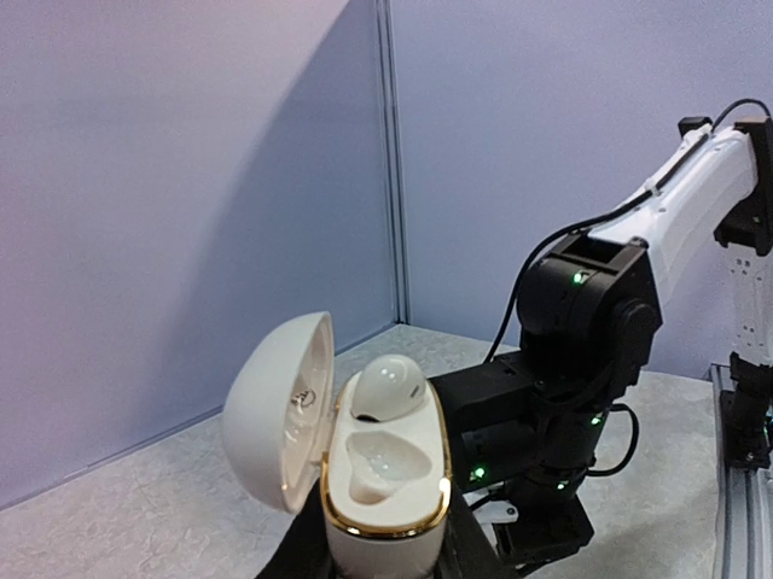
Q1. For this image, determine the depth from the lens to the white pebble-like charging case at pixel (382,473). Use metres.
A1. 0.07 metres

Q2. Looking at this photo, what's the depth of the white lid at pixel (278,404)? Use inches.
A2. 3 inches

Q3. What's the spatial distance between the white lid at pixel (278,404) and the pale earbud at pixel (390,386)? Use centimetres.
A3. 2 centimetres

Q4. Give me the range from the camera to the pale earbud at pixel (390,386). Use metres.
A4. 0.08 metres

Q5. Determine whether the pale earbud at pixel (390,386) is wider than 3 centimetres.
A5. no

